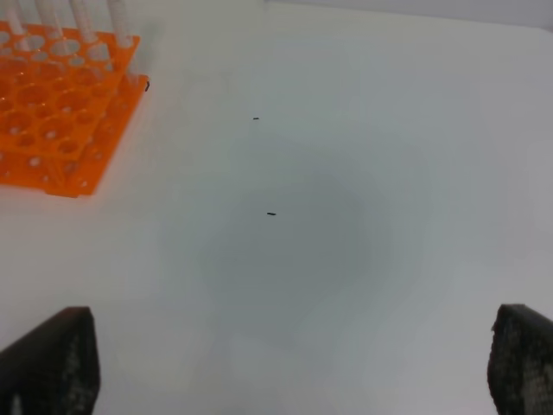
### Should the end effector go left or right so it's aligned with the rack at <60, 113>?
Left.

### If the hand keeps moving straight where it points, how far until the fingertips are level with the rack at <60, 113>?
33.6 centimetres.

